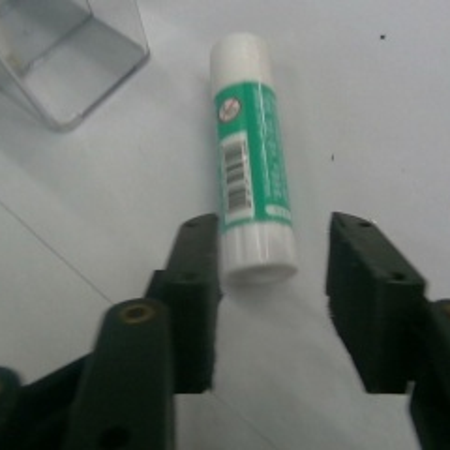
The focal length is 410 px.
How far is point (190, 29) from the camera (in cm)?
19.7
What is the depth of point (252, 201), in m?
0.140
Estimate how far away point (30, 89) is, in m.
0.186
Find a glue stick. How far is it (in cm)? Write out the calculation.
Location: (259, 248)
Edge pixels: (220, 160), (282, 157)
Span in pixels = √((282 − 220)² + (160 − 157)²) = 62 px
True span ≈ 2.2 cm
Depth = focal length × true span ÷ span in pixels = 410 × 2.2 ÷ 62 = 14.5 cm
